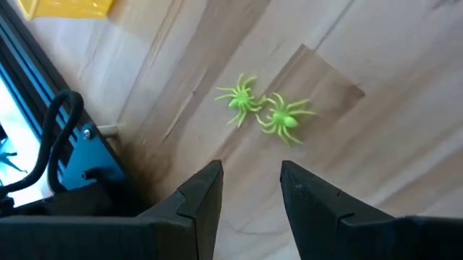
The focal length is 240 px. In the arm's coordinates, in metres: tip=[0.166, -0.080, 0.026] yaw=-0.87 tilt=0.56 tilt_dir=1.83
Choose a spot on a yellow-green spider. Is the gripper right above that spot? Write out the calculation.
Yellow-green spider: at (283, 121)
Spot straight below the gripper: (282, 155)
Gap right in the image ≈ 0.001 m
Gap up in the image ≈ 0.021 m
Image right, in the arm's axes = (cos(yaw), sin(yaw)) = (cos(-0.87), sin(-0.87)) = (0.645, -0.764)
Image up, in the arm's axes = (-sin(yaw), cos(yaw)) = (0.764, 0.645)
Move = gap right × image right + gap up × image up = 0.001 × (0.645, -0.764) + 0.021 × (0.764, 0.645) = (0.017, 0.013) m
Target = tip + move = (0.166, -0.080) + (0.017, 0.013) = (0.183, -0.067) m
Length of the move = √(0.017² + 0.013²) = 0.021 m
Lined up (within 0.02 m)? 0.021 ≥ 0.02, so no
